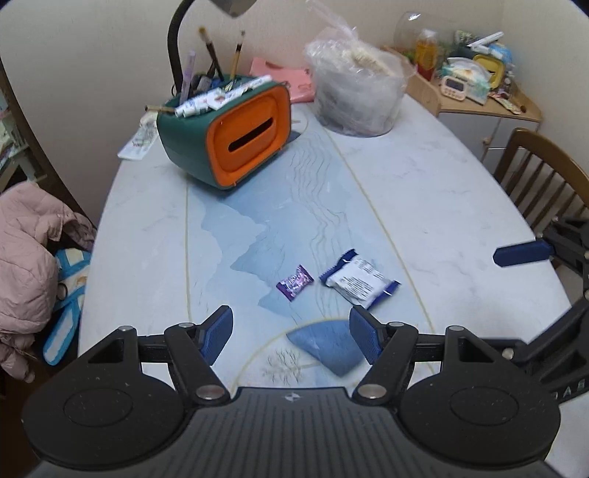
<question>what depth is the spot at pixel <128, 157> at</question>
<answer>~53.2 centimeters</answer>
<question>Tell me by how much the spot at pixel <425, 72> is farther from the camera than the spot at pixel <405, 285>.</question>
<answer>~27.1 centimeters</answer>
<question>Report the depth value at the spot at pixel <419, 271>.</question>
<answer>~35.4 centimeters</answer>
<question>distance the spot at pixel <299, 326> and the spot at pixel <278, 54></question>
<answer>~79.7 centimeters</answer>
